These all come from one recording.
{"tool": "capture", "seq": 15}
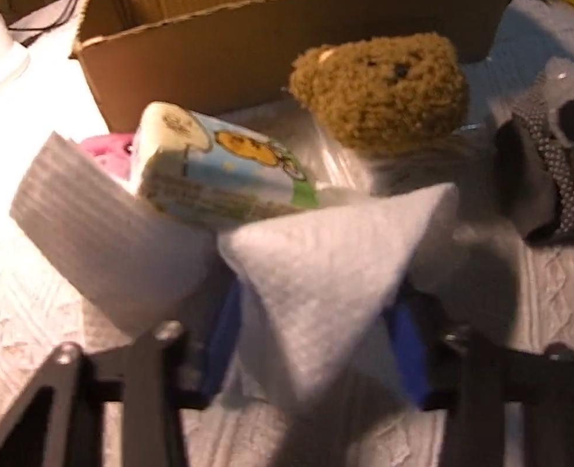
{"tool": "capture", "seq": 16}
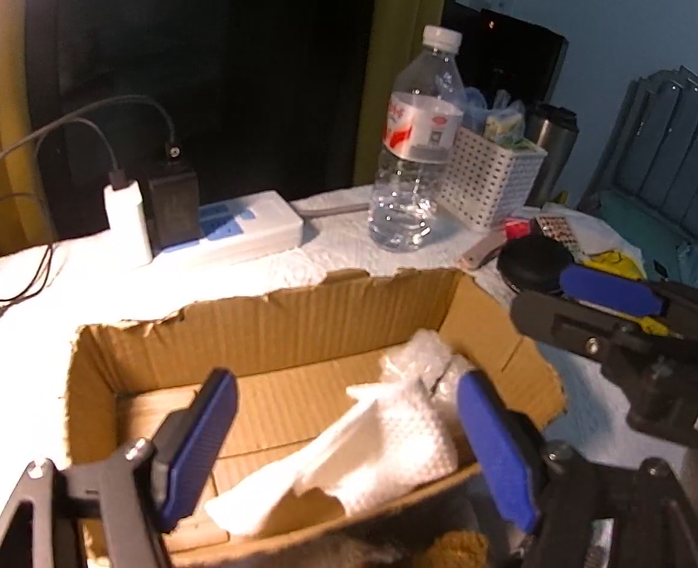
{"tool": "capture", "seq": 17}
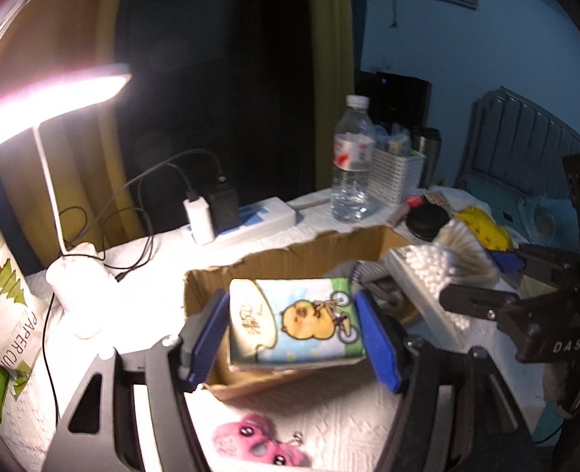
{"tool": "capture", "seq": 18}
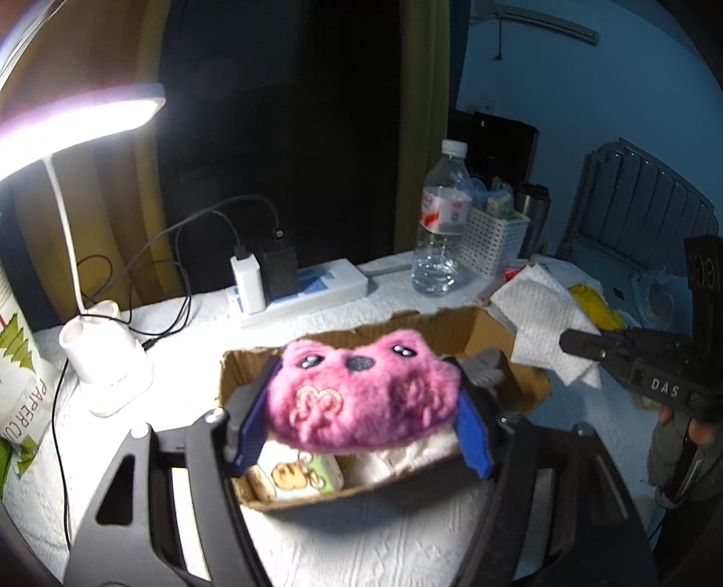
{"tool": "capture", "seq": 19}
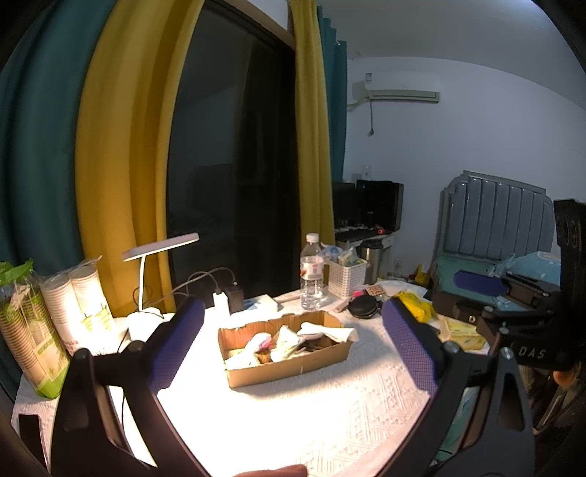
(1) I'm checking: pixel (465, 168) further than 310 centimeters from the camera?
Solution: Nope
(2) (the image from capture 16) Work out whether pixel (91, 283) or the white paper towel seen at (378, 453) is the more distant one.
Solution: Pixel (91, 283) is deeper.
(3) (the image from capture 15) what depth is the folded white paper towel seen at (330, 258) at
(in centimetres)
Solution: 10.0 centimeters, roughly.
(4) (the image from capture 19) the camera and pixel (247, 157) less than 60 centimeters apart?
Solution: Nope
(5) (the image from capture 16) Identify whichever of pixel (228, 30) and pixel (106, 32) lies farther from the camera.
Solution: Pixel (228, 30) is further.
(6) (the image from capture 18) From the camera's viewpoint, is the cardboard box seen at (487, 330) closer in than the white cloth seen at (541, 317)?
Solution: Nope
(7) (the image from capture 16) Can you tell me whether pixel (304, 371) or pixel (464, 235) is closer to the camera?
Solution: Pixel (304, 371) is nearer the lens.
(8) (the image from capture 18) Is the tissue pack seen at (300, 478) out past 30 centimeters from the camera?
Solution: Nope
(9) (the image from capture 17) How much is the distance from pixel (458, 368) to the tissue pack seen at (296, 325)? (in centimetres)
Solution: About 7.5 centimeters.
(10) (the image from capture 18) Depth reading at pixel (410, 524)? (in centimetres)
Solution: Maybe 15.7 centimeters.
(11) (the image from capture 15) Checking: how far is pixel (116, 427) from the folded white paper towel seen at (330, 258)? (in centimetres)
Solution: Estimated: 10.5 centimeters.
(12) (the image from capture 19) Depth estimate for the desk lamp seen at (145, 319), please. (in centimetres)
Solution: The camera is 41.2 centimeters from the desk lamp seen at (145, 319).
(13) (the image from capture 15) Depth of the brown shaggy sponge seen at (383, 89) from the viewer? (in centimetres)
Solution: The camera is 11.5 centimeters from the brown shaggy sponge seen at (383, 89).
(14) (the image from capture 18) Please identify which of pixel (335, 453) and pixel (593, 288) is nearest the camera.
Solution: Pixel (335, 453) is in front.
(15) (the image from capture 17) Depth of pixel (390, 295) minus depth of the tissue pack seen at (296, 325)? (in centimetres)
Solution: Estimated 12.5 centimeters.
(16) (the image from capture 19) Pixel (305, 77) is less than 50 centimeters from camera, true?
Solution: Nope
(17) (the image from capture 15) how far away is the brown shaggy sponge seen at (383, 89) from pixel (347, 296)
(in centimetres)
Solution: Straight line: 7.2 centimeters.
